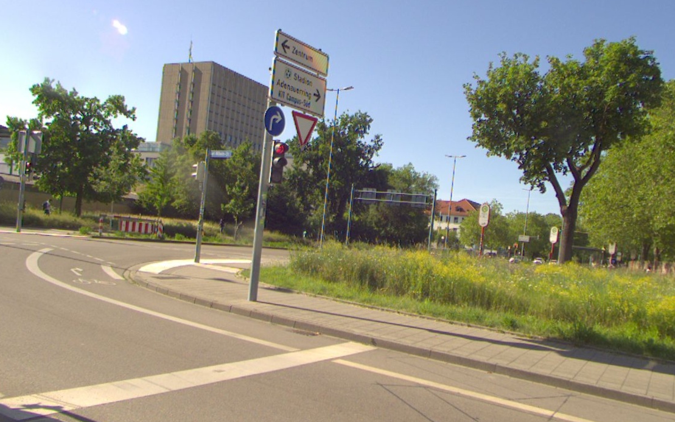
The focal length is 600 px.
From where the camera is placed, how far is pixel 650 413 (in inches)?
288

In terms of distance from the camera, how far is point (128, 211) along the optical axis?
7198cm

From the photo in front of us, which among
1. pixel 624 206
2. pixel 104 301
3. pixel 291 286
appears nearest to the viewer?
pixel 104 301

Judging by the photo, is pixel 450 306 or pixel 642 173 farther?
pixel 642 173

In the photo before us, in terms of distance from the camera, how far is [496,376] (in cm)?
838

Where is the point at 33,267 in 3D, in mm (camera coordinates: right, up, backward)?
(-7319, -1294, -14172)

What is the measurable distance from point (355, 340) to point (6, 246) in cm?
1257

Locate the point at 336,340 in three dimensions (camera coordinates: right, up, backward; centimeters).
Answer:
(-2, -200, -955)

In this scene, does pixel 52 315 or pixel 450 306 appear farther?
pixel 450 306

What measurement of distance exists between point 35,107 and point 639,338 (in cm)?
5251

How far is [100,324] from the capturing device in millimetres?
8300

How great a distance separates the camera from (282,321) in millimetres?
10540

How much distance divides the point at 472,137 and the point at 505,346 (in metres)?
18.2

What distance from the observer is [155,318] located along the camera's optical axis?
9.47 m

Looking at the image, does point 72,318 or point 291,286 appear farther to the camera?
point 291,286

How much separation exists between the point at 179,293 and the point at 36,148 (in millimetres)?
18777

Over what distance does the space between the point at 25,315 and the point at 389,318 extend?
21.3 feet

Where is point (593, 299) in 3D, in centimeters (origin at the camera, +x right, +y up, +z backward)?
(528, -178, -1246)

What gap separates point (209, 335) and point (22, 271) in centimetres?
699

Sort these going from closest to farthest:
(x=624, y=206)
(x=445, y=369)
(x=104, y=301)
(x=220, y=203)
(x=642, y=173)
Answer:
1. (x=445, y=369)
2. (x=104, y=301)
3. (x=642, y=173)
4. (x=624, y=206)
5. (x=220, y=203)

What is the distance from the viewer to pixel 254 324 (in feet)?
33.1

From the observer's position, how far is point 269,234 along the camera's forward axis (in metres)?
74.0

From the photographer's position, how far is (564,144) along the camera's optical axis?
2499 centimetres
